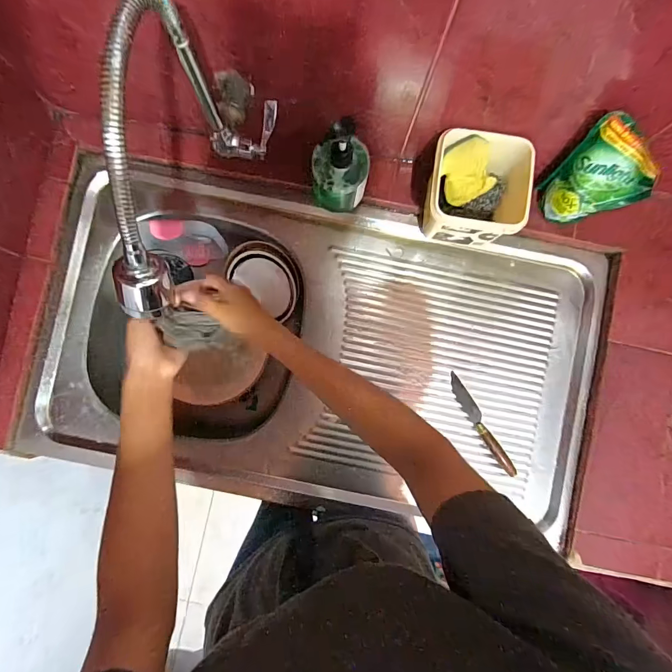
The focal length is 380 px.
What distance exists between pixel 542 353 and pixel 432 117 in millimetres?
396

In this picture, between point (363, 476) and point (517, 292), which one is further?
point (517, 292)

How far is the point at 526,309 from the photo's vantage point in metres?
0.66

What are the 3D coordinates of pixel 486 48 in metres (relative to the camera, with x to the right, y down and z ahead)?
(0.158, -0.301, 0.436)

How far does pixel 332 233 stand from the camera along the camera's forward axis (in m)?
0.64

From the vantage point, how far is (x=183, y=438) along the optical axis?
0.59m

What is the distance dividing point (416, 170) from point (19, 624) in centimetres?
108.0

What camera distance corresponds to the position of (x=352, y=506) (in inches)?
22.49

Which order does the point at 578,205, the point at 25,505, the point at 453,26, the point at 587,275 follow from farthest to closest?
the point at 25,505 > the point at 587,275 > the point at 578,205 > the point at 453,26

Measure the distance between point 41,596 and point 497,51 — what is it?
1.16 m

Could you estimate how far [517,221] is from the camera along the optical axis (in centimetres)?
53.7

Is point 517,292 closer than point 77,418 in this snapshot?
No

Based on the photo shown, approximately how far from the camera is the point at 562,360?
2.076ft

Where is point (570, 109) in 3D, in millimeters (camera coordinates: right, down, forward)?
(282, -269, 493)

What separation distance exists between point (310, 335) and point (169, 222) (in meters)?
0.29

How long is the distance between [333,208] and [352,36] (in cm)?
22.6

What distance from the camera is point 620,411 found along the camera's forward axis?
609mm

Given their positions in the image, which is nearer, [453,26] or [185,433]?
[453,26]

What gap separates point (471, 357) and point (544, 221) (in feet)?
0.79

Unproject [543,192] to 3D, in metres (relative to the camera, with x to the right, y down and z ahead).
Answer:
(0.318, -0.216, 0.616)

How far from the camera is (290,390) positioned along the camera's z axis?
2.052 feet

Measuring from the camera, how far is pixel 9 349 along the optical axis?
57.9 cm

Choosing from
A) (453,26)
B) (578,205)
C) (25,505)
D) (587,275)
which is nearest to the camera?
(453,26)
